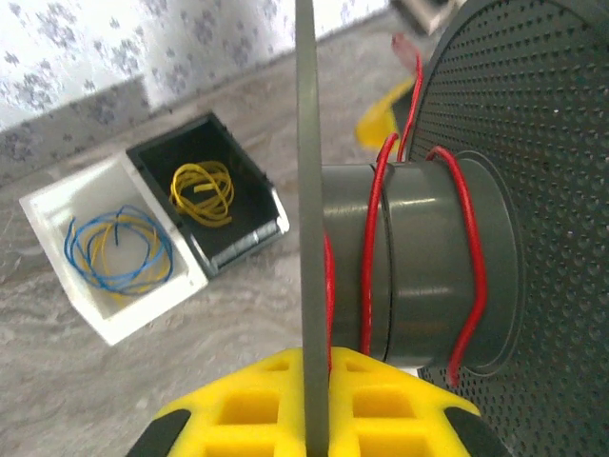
Comparing the spot at (359, 40) and the spot at (112, 141), the smaller distance from the camera belongs to the spot at (112, 141).
Between the spot at (435, 79) and the spot at (85, 287), the one that lies farther from the camera is the spot at (85, 287).
Along the camera's viewing axis, the spot at (436, 86) is one hundred seventy millimetres out.
The spot at (574, 74) appears at a camera distance of ninety-two millimetres.
Along the camera's viewing axis, the spot at (103, 63) is four hundred sixty-nine millimetres out.
